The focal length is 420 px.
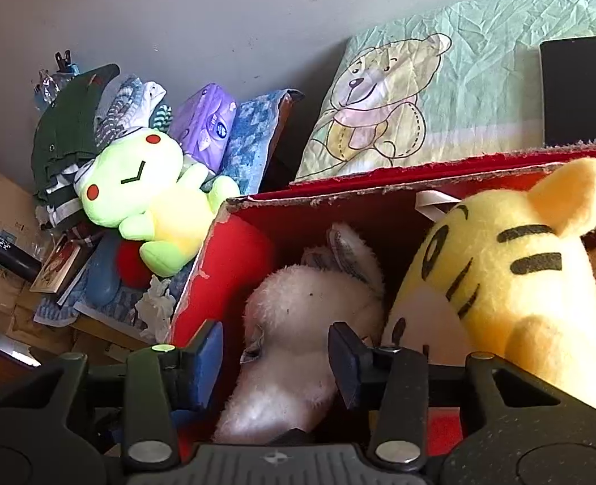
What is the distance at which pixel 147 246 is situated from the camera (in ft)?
1.419

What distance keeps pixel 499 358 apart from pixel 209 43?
71.3 cm

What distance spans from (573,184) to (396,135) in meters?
0.302

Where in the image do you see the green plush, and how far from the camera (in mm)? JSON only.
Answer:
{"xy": [150, 203], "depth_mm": 462}

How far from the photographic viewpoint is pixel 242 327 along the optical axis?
0.270 m

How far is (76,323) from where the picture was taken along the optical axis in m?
0.622

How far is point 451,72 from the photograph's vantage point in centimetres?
39.6

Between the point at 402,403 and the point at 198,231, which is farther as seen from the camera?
the point at 198,231

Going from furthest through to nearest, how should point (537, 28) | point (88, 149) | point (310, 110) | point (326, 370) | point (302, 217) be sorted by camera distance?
point (310, 110) > point (88, 149) > point (537, 28) > point (302, 217) > point (326, 370)

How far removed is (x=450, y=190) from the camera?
17.8cm

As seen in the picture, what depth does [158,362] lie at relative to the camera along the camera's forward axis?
0.090 metres

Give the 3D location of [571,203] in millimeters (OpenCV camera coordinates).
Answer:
(81, -10, 106)

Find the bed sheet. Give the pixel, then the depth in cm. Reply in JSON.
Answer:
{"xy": [476, 84], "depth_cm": 37.0}

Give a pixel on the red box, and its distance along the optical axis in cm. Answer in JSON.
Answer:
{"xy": [493, 167], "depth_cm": 16.6}

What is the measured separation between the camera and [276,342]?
0.205 m

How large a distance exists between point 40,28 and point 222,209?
31.94 inches

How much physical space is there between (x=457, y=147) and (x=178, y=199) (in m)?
0.307

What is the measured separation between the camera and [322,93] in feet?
2.270

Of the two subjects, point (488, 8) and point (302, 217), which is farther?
point (488, 8)

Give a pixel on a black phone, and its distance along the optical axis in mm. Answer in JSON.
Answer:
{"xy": [581, 90], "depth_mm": 281}

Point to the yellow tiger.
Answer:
(510, 277)

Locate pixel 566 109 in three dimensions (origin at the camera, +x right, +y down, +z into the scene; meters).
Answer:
(0.223, -0.106, 0.284)
